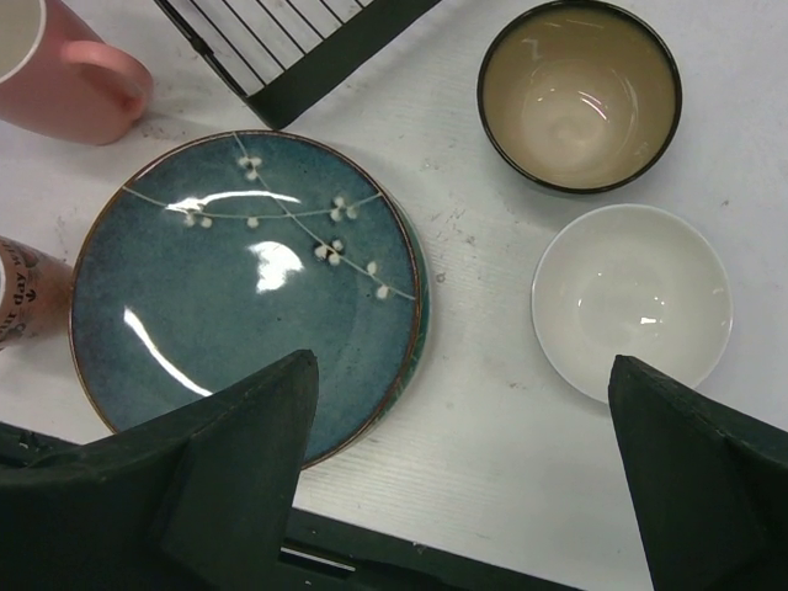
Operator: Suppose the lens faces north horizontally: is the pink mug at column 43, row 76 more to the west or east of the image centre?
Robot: west
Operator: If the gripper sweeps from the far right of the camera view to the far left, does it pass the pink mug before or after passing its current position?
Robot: after
